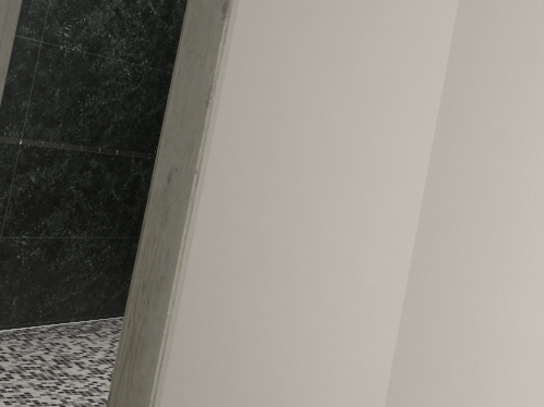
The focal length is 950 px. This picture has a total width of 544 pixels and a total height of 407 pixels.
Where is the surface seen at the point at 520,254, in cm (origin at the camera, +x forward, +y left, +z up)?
(244, -64, -14)

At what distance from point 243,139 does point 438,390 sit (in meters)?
0.97

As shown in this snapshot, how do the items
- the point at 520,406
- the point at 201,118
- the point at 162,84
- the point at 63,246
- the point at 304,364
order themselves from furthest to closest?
the point at 162,84
the point at 63,246
the point at 201,118
the point at 304,364
the point at 520,406

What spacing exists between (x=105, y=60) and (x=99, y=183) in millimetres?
759

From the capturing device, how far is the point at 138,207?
655cm

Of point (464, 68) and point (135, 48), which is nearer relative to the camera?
point (464, 68)

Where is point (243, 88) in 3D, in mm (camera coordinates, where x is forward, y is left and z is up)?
(3007, 85, 355)

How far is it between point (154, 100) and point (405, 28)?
391 centimetres

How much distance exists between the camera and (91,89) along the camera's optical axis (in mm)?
5987

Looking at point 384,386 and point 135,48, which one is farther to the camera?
point 135,48

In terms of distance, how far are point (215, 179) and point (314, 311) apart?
1.75 feet

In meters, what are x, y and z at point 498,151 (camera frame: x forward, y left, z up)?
(2.50, -0.60, 0.13)

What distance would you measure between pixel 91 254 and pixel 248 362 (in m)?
3.48

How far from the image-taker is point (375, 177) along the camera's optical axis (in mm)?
2747

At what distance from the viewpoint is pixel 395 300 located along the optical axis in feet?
8.85

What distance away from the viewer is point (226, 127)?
3037 millimetres

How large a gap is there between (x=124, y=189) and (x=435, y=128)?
157 inches

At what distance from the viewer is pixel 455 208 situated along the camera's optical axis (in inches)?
102

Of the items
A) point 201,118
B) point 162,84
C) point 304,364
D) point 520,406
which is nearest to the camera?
point 520,406

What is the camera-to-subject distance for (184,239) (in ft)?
10.2

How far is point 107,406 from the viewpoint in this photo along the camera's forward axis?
3.28m

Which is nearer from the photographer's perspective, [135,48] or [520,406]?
[520,406]

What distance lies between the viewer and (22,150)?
568 cm
